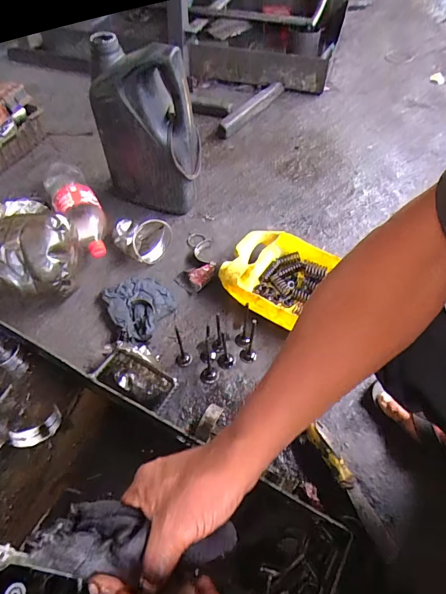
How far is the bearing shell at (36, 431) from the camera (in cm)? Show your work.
Edges: (10, 444), (61, 415)
Physical span ≈ 9.0 cm
Span in pixels = √((61 − 10)² + (444 − 415)²) = 59 px
Focal length ≈ 380 px
Depth = focal length × physical span / span in pixels = 380 × 9.0 / 59 = 58.0 cm
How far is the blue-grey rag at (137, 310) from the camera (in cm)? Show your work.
Edges: (100, 292), (149, 341)
Physical span ≈ 13.4 cm
Span in pixels = √((149 − 100)² + (341 − 292)²) = 69 px
Depth = focal length × physical span / span in pixels = 380 × 13.4 / 69 = 73.8 cm
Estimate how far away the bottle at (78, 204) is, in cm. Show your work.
Edges: (51, 165), (105, 254)
Physical span ≈ 23.3 cm
Span in pixels = √((105 − 51)² + (254 − 165)²) = 104 px
Depth = focal length × physical span / span in pixels = 380 × 23.3 / 104 = 85.1 cm
